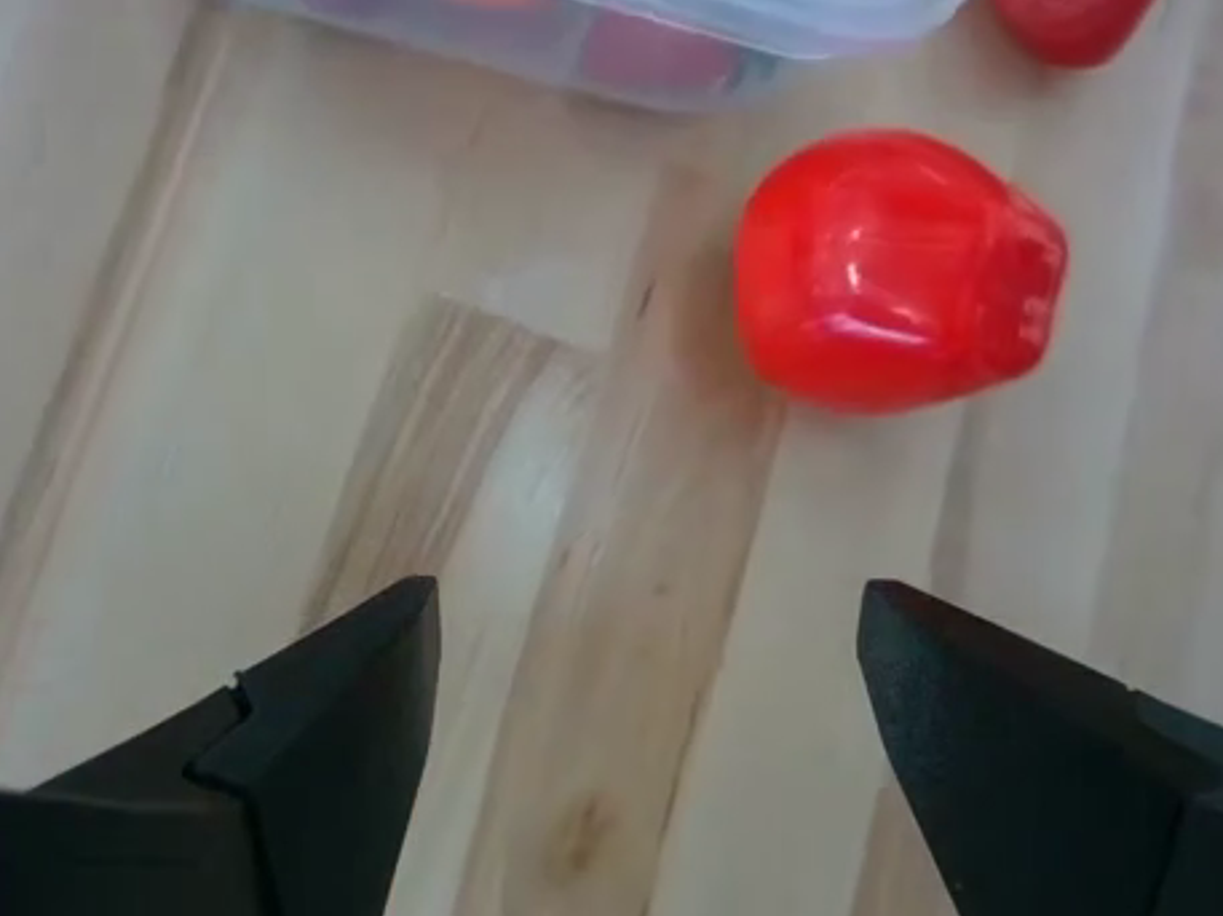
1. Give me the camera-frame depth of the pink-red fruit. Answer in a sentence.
The scene depth at the pink-red fruit is 15.4cm.
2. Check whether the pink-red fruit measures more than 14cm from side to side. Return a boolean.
False
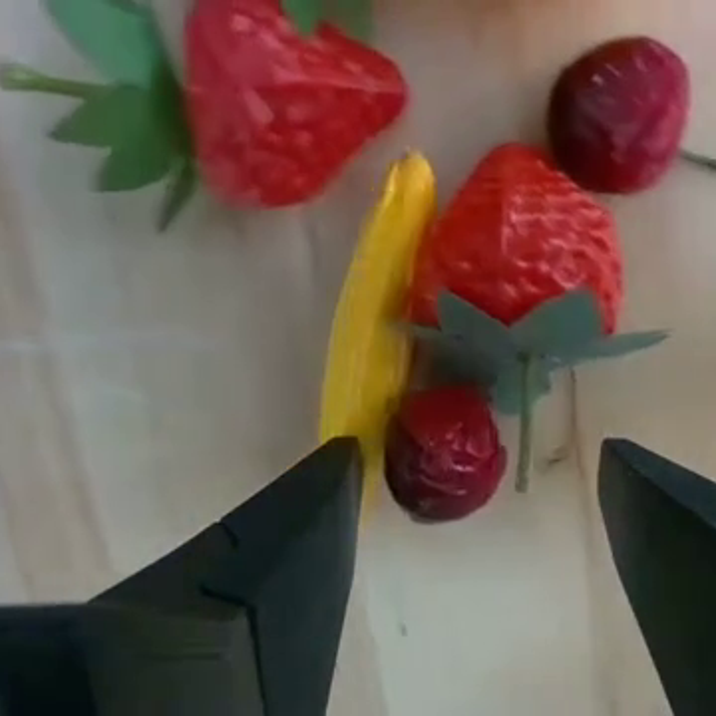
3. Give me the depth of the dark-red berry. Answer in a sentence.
The scene depth at the dark-red berry is 9.8cm.
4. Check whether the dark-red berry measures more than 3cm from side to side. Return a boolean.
False
